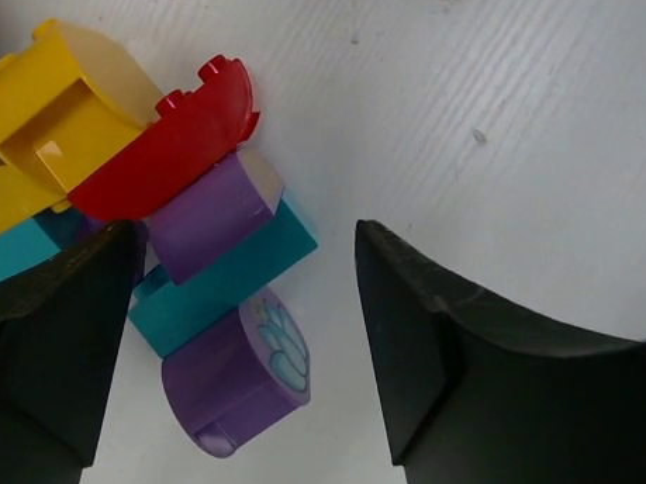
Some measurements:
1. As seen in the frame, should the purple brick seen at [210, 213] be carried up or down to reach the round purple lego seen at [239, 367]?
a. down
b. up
a
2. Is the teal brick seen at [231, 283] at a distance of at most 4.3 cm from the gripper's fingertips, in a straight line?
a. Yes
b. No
a
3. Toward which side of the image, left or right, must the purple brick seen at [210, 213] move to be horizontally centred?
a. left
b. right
b
